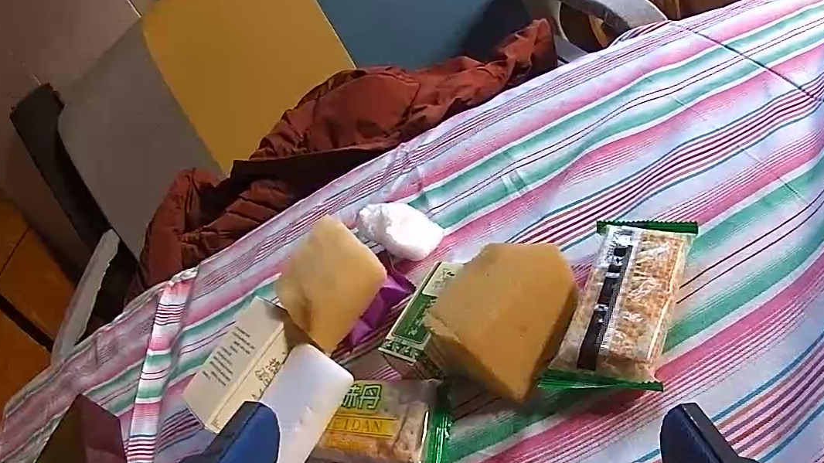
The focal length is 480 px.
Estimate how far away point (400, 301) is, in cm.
33.4
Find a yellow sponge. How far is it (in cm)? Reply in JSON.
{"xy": [498, 318], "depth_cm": 22.5}
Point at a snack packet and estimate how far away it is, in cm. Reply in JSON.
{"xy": [623, 318], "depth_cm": 23.1}
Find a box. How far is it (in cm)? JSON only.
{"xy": [403, 346], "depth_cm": 26.7}
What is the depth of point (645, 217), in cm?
29.3
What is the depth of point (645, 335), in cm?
22.0
